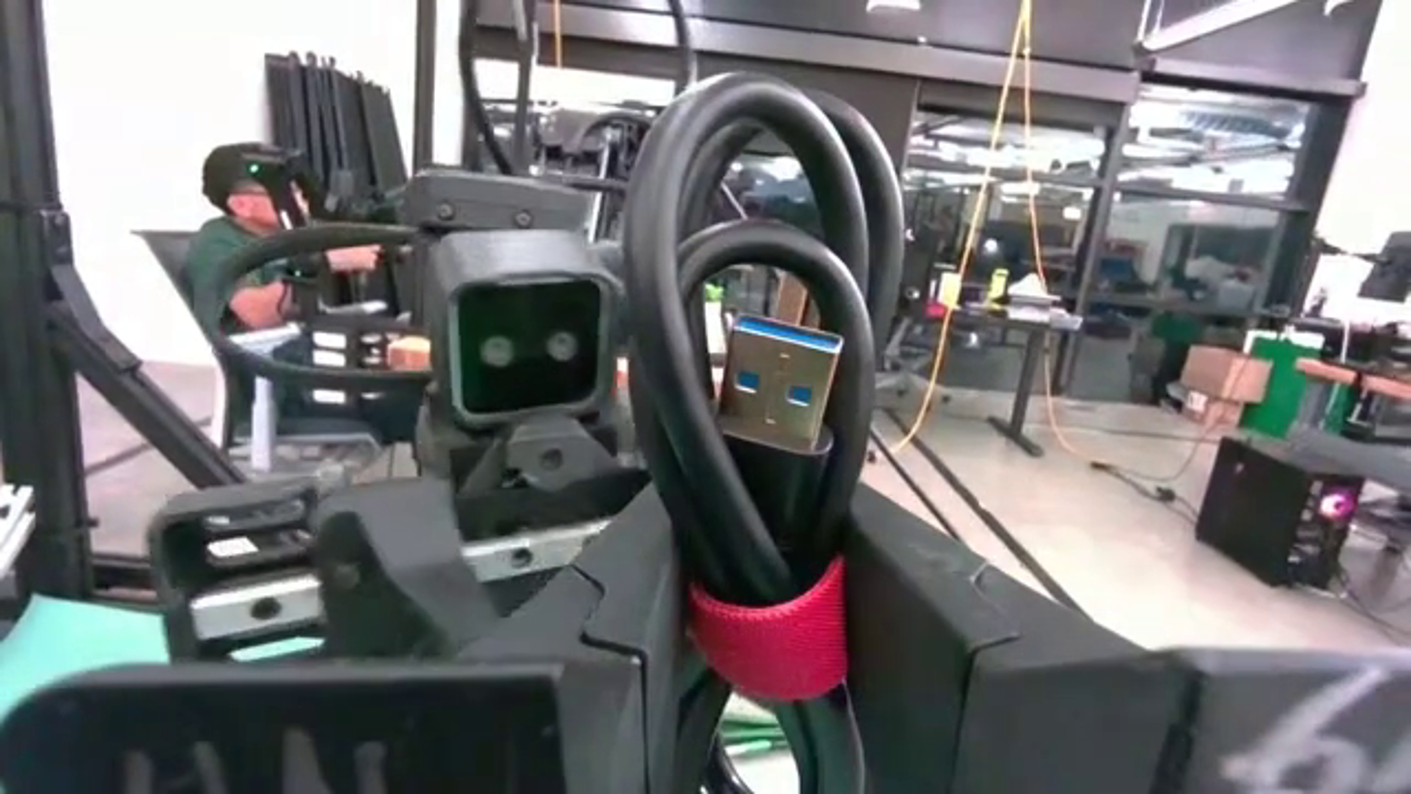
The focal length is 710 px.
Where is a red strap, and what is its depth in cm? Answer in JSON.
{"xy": [770, 629], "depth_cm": 8.4}
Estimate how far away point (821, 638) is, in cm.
8.7
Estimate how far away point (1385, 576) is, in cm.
277.6
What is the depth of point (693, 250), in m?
0.084
